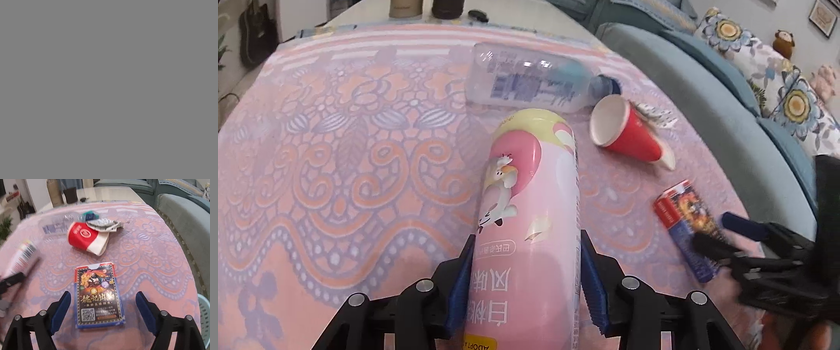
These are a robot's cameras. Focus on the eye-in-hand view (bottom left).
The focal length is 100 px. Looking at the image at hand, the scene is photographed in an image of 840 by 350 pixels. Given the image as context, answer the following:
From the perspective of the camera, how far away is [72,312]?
12.1 cm

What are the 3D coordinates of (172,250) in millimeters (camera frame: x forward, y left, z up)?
(176, -148, 32)

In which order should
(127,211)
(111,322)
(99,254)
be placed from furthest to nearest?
1. (127,211)
2. (99,254)
3. (111,322)

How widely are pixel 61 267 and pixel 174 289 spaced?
202 millimetres

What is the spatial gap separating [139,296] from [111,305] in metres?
0.034

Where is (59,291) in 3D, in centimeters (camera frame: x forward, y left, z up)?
(14.2, 7.3, -4.3)

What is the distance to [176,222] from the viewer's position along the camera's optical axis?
1.765 feet

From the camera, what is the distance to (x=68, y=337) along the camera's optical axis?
0.098 metres

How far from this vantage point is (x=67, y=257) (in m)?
0.186

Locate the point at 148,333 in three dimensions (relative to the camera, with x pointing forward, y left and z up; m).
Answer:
(0.095, -0.056, -0.088)

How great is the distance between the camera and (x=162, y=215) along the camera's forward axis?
0.741 metres

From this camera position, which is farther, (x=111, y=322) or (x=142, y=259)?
(x=142, y=259)

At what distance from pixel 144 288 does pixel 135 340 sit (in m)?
0.075

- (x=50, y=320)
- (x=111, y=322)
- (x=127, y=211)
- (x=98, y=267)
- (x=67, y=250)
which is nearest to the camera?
(x=50, y=320)

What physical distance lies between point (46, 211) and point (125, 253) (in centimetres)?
51.8

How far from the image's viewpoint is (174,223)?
56.4cm

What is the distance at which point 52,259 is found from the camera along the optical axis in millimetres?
187

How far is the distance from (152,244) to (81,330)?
20.5 cm

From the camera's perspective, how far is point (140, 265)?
0.160 meters

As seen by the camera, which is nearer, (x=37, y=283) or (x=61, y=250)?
(x=37, y=283)

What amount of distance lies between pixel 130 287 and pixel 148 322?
0.067 m

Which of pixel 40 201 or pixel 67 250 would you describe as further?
pixel 40 201

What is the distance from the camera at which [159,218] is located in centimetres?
26.6
